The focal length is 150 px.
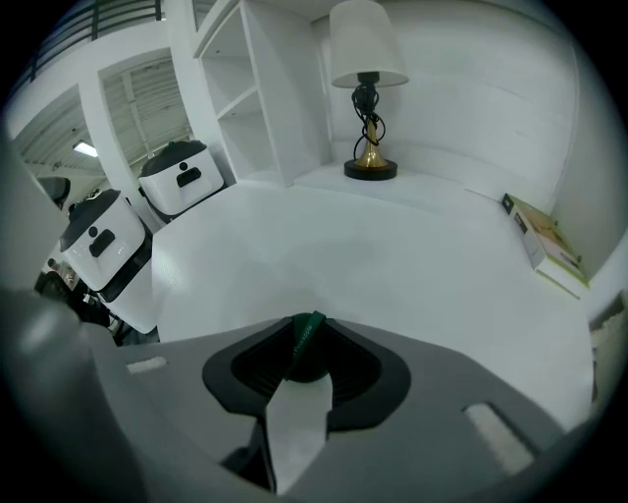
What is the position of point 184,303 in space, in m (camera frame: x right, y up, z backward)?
(-0.160, -0.071, -0.149)

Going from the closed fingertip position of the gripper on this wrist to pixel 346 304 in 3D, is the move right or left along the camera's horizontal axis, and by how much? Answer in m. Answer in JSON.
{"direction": "right", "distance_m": 0.040}

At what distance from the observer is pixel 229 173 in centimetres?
106.3

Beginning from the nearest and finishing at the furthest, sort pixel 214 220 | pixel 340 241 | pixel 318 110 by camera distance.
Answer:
pixel 340 241 < pixel 214 220 < pixel 318 110

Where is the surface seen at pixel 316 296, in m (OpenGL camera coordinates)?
(0.005, -0.047, -0.139)

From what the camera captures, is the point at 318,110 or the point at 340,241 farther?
the point at 318,110

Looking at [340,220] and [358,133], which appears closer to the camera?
[340,220]

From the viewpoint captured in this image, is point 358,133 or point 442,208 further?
point 358,133

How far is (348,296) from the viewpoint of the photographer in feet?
0.437

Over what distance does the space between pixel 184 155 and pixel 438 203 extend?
47.84 inches

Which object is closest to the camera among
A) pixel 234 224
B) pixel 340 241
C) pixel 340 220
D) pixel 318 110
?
pixel 340 241

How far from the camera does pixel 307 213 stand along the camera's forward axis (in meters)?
0.250

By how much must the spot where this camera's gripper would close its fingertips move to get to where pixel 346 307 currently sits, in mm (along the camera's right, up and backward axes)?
(39, -1, -19)

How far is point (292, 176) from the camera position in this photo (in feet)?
1.214

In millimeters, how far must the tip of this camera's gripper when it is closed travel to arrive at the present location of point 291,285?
49

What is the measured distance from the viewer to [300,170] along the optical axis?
38.4 centimetres

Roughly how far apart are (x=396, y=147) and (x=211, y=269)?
500mm

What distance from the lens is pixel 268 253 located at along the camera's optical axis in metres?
0.192

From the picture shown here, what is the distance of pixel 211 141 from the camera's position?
94.0 cm

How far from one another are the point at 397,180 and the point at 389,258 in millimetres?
242

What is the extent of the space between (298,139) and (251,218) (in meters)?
0.251

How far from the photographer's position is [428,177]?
29.7 cm

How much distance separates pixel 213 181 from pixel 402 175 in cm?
110.9

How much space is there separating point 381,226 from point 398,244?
40 millimetres

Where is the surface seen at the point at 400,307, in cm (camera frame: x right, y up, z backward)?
(8.1, -5.3, -11.6)

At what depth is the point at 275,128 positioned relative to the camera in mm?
276
